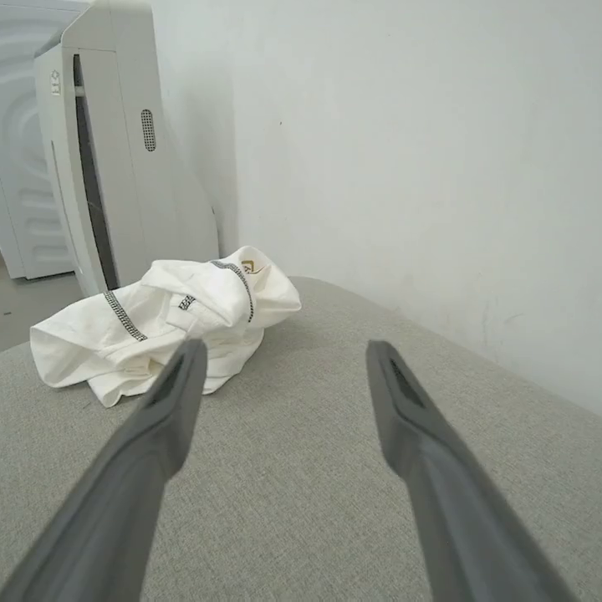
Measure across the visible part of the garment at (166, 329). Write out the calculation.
Physical size ≈ 26.2 cm
Edge pixels: (31, 351), (300, 308)
Apparent size = √((300 - 31)² + (351 - 308)²) = 272 px
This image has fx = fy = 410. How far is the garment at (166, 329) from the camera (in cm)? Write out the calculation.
Depth = focal length · physical size / apparent size = 410 · 26.2 / 272 = 39.5 cm
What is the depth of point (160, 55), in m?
1.301
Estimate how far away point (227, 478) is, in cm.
28.1
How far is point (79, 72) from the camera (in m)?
0.813
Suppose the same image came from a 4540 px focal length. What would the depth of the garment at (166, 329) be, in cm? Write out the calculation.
Depth = focal length · physical size / apparent size = 4540 · 26.2 / 272 = 437.3 cm
